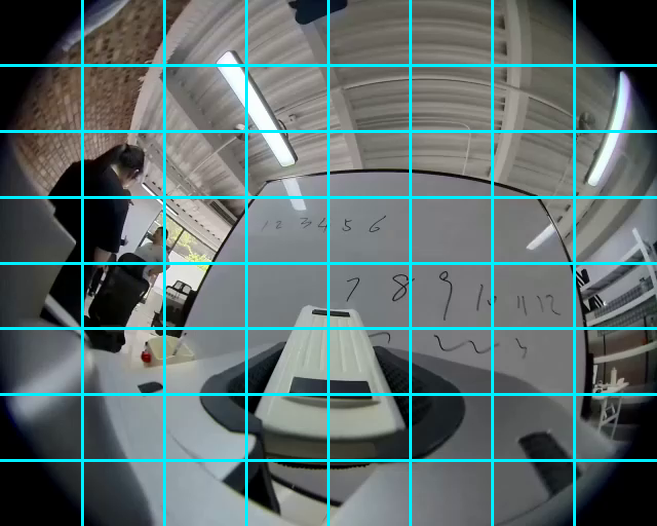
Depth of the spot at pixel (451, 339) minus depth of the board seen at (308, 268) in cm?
-14.5 centimeters
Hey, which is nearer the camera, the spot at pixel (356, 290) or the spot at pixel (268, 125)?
the spot at pixel (356, 290)
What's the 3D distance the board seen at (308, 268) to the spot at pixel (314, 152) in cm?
174.6 centimeters
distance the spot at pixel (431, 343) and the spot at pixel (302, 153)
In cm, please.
203.3 centimeters
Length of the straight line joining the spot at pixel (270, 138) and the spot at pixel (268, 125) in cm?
11.3 centimeters
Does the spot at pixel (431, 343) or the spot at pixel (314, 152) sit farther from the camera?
the spot at pixel (314, 152)
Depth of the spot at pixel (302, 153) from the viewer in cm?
157.7 centimeters
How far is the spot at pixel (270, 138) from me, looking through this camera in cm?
110.4 centimeters
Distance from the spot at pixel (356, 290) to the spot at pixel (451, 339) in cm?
19.7 centimeters
